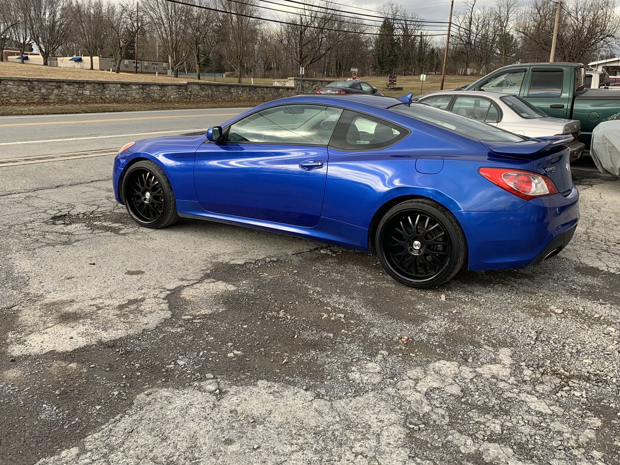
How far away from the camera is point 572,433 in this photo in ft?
7.86

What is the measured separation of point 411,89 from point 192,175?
2306 inches

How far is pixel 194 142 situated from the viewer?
5267 millimetres

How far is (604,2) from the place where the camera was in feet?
153

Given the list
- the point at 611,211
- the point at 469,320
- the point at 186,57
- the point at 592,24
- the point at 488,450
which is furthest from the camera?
the point at 186,57

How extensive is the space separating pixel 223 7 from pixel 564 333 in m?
60.8

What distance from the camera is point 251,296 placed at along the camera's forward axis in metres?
3.91

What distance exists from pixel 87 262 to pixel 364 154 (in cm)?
247

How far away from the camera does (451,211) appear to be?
3796mm

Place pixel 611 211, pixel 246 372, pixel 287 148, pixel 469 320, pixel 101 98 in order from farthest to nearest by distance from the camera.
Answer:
pixel 101 98 → pixel 611 211 → pixel 287 148 → pixel 469 320 → pixel 246 372

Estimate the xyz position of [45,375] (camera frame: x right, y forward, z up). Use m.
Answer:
(-1.39, 2.88, -0.75)

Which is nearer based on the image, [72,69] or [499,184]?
[499,184]

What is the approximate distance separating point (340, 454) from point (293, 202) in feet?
8.37

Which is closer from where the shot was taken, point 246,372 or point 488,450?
point 488,450

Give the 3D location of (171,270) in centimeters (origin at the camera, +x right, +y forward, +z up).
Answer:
(-113, 445, -31)

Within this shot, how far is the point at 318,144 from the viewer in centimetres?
448

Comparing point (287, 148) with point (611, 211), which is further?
point (611, 211)

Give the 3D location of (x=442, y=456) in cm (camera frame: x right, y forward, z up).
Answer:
(56, 226, -95)

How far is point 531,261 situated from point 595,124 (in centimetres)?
717

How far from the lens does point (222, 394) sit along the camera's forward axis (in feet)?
8.92

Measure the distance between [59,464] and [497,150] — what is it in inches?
126

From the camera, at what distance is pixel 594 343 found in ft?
10.6

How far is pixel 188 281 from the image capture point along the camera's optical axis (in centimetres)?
422
